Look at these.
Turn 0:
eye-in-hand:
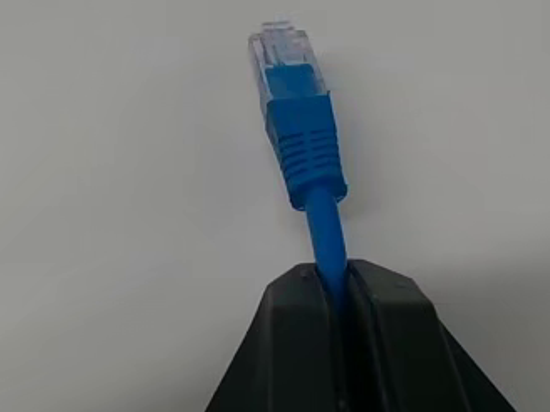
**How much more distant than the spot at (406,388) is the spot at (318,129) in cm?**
4.1 centimetres.

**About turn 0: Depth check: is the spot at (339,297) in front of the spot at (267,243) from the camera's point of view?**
Yes.

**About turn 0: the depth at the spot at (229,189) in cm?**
13.0 centimetres.

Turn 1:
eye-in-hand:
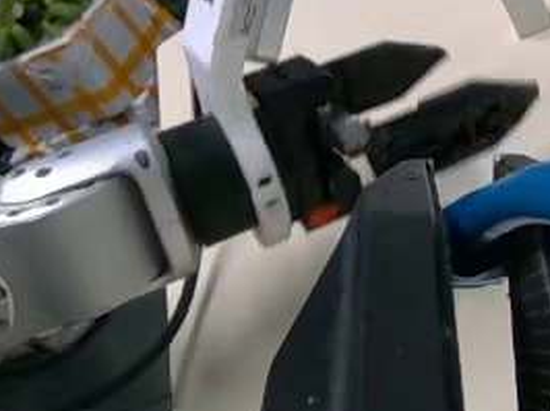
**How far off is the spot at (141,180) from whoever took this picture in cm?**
28.3 centimetres.

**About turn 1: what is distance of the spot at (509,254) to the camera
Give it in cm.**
8.1 centimetres.

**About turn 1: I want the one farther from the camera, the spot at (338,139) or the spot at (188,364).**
The spot at (188,364).

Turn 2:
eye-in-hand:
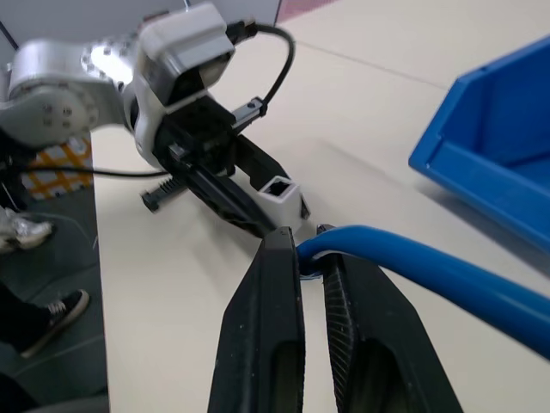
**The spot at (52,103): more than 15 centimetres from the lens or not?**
Yes.

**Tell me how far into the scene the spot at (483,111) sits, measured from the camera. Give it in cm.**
21.8 centimetres.

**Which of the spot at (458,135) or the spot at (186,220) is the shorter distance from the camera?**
The spot at (458,135).

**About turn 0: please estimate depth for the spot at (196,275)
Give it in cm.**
12.0 centimetres.

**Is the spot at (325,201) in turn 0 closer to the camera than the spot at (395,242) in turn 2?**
No.

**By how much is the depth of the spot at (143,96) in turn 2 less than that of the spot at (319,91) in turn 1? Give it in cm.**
7.0 centimetres.

